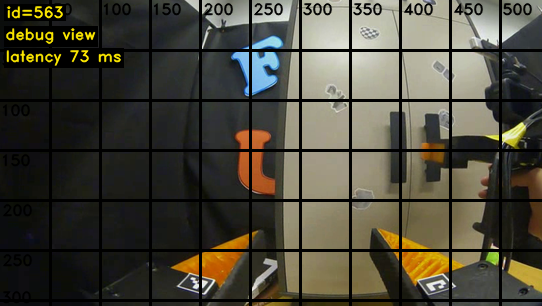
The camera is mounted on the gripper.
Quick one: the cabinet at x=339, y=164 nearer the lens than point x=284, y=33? Yes
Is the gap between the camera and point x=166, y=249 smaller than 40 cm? No
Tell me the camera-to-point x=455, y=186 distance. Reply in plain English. 28.7 cm from the camera.
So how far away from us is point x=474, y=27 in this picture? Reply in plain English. Its depth is about 26.0 cm.
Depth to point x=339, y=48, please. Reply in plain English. Looks like 36.8 cm.
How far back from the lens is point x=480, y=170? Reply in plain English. I'd say 26.7 cm.
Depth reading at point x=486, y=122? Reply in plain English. Estimated at 26.4 cm.
